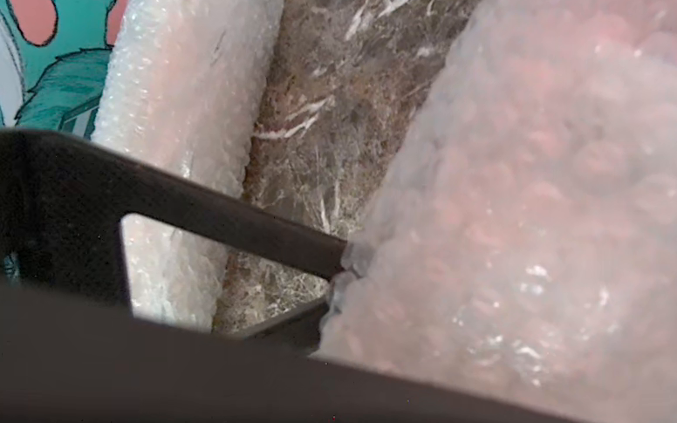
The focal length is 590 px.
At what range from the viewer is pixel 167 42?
0.330 metres

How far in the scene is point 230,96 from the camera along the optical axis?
0.320 metres

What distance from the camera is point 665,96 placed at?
8.6cm

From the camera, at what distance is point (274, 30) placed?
0.349 metres

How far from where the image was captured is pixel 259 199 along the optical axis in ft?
1.068

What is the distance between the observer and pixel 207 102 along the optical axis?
31.2cm

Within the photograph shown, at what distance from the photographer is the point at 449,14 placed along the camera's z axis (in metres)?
0.258

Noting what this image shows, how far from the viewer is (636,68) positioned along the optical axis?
0.089 m
